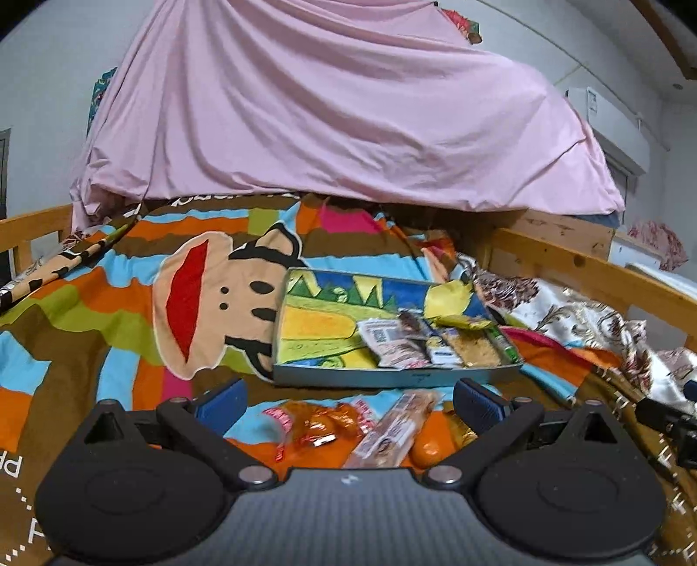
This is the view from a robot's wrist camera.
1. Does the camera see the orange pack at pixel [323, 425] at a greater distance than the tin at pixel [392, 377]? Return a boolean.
false
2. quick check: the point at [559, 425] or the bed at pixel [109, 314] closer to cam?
the point at [559, 425]
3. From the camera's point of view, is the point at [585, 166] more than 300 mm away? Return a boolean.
true
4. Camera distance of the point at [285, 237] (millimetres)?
612 mm
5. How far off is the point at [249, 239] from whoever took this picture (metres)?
0.571 m
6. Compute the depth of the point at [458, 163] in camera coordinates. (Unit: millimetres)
703 mm
